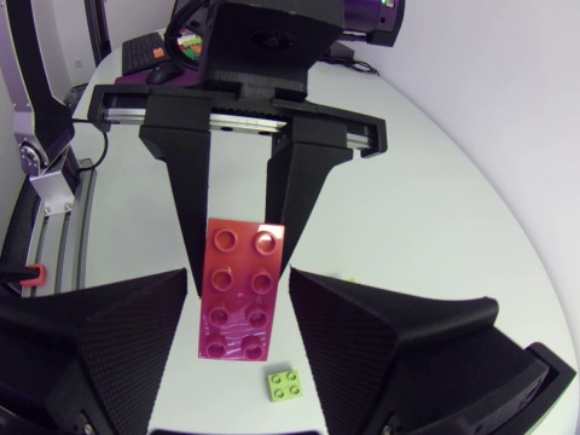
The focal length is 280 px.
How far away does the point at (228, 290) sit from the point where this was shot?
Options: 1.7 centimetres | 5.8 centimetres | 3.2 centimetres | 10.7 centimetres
10.7 centimetres
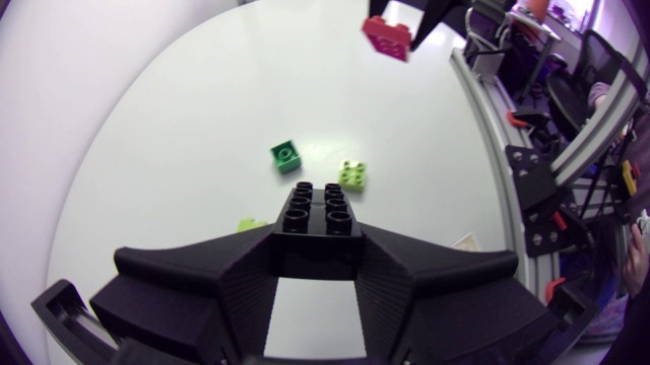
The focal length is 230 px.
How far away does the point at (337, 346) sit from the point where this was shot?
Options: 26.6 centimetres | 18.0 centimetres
18.0 centimetres
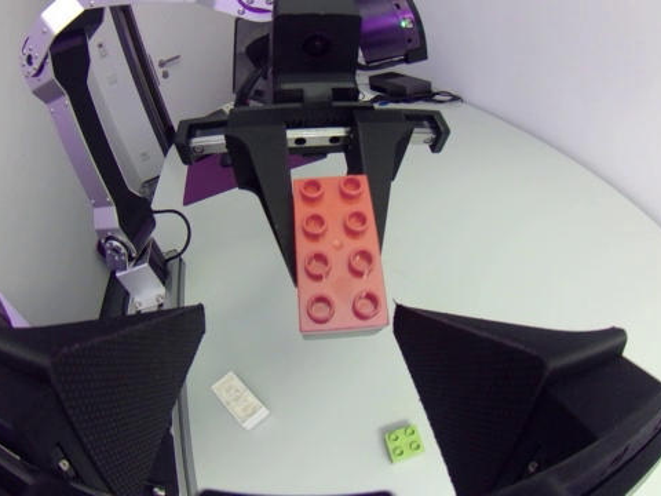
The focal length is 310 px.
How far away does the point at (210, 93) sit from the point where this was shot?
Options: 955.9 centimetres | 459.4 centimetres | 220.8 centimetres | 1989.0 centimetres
220.8 centimetres
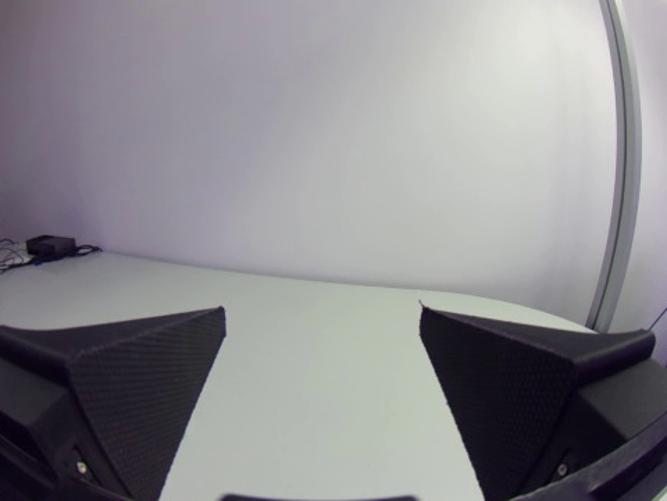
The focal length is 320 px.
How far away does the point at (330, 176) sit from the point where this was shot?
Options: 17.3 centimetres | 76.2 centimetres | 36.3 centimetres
76.2 centimetres
